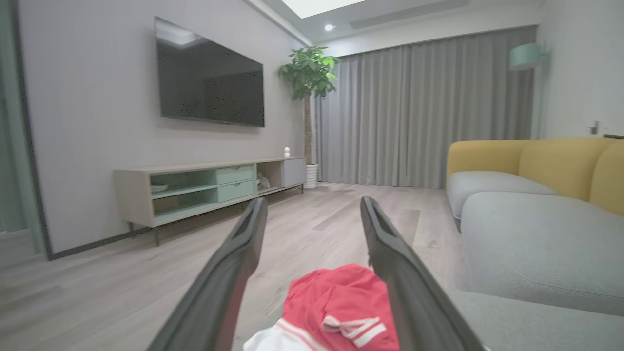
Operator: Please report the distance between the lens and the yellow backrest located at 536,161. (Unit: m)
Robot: 1.876 metres
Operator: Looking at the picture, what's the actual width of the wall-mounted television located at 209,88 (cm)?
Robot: 72.9 centimetres
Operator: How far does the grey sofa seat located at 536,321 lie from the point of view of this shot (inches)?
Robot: 13.0 inches
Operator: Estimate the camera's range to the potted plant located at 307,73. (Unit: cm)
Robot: 315.0 centimetres
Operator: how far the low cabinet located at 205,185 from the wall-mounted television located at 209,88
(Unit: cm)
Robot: 88.3 centimetres
